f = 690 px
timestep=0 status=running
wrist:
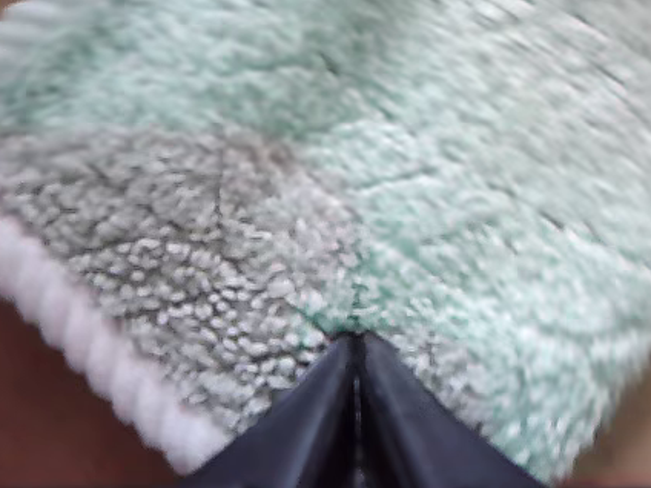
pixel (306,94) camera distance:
13.8 cm.
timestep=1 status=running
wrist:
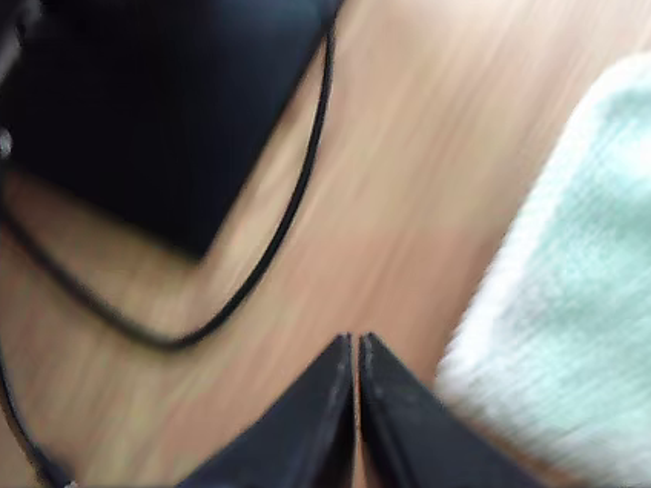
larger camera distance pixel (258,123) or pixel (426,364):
Pixel (258,123).
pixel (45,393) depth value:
31.2 cm.
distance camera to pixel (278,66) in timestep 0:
13.9 cm.
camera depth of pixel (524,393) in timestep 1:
22.0 cm.
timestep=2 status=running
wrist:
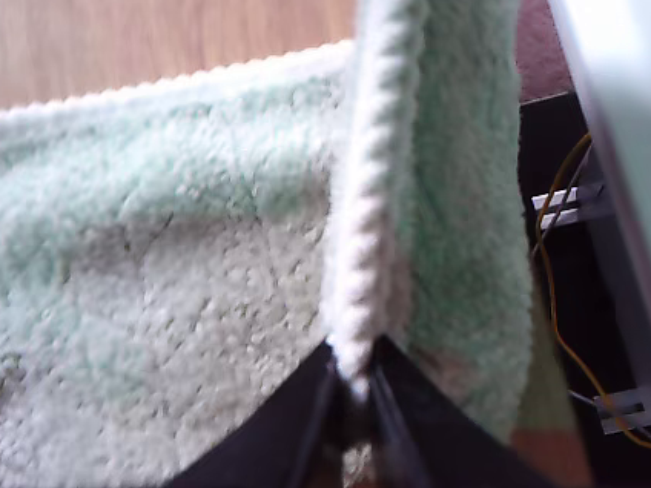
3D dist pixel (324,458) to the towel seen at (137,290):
13.1 cm.
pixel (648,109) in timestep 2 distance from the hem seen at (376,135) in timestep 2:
13.1 cm.
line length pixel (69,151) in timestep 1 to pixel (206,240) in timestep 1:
9.6 cm.
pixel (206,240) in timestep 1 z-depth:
29.9 cm.
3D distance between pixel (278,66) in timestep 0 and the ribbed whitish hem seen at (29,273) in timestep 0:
6.1 cm.
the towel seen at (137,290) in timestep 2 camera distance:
22.0 cm.
